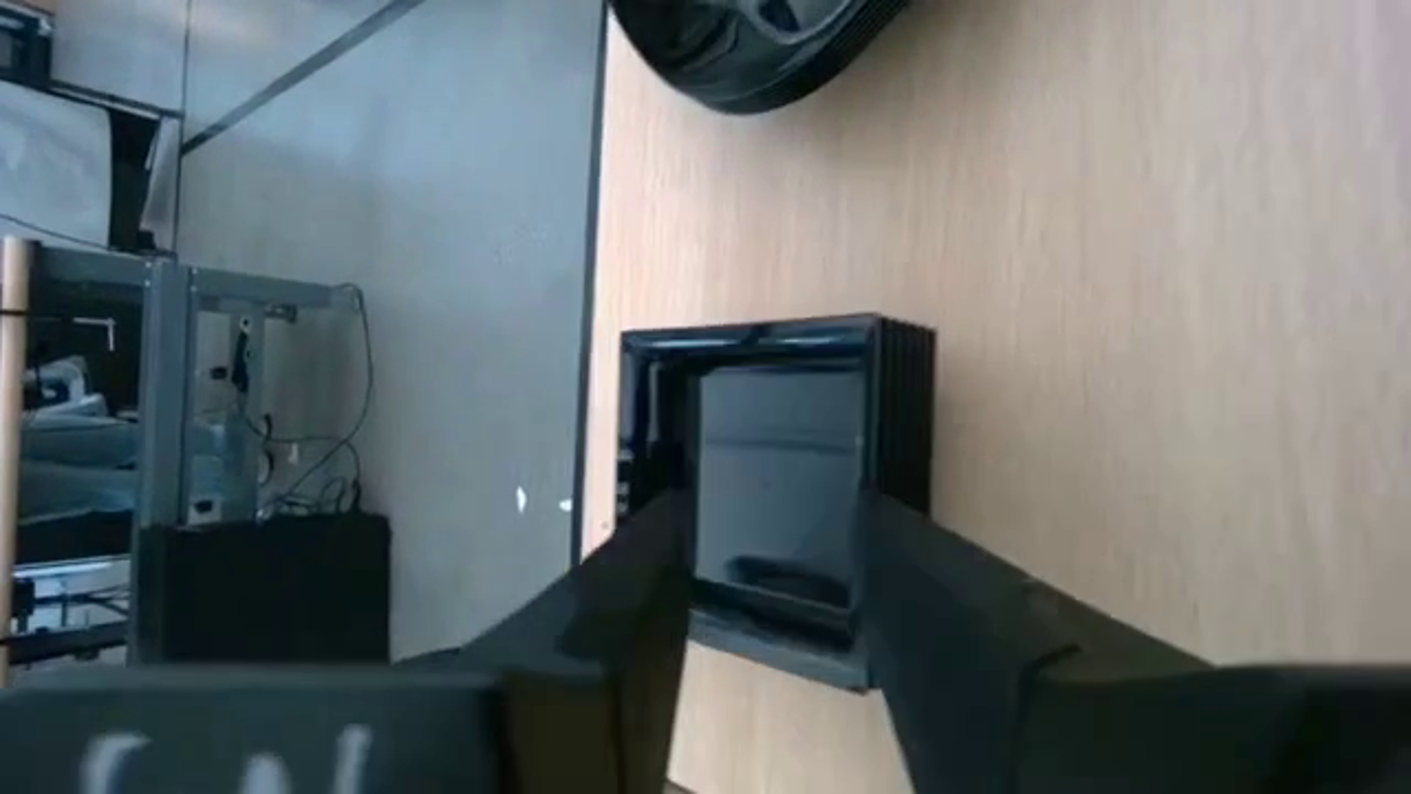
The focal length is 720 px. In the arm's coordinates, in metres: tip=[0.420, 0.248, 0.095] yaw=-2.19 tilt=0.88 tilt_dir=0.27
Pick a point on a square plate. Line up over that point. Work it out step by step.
Square plate: at (777, 490)
Spot straight below the gripper: (839, 528)
Offset right in the picture: about -0.012 m
Offset up in the picture: about 0.007 m
Picture right, in the arm's axes = (cos(yaw), sin(yaw)) = (cos(-2.19), sin(-2.19)) = (-0.580, -0.814)
Picture up, in the arm's axes = (-sin(yaw), cos(yaw)) = (0.814, -0.580)
Move = offset right * picture right + offset up * picture up = -0.012 * (-0.580, -0.814) + 0.007 * (0.814, -0.580) = (0.013, 0.006) m
Goal = tip + move = (0.420, 0.248) + (0.013, 0.006) = (0.433, 0.254) m
Distance to move = sqrt(0.013^2 + 0.006^2) = 0.014 m
Lined up already (within 0.02 m)? 0.014 < 0.02, so yes
